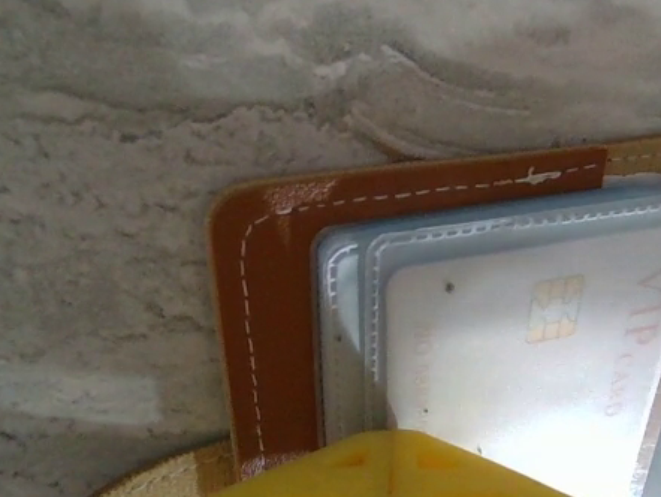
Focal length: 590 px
The distance between the lens and pixel 506,286 is 83 mm.
The segment joining pixel 343,8 and pixel 506,286 has a length of 44 mm.
From the viewpoint of this photo, pixel 216,50 is 65 mm away.
Pixel 2,307 sits 72 mm from the camera.
Pixel 84,340 sits 77 mm from the camera.
The distance from the camera to pixel 343,279 is 76 mm.
The estimated depth of pixel 410,307 from the camera is 81 mm.
Pixel 343,8 has a depth from the camera of 67 mm.
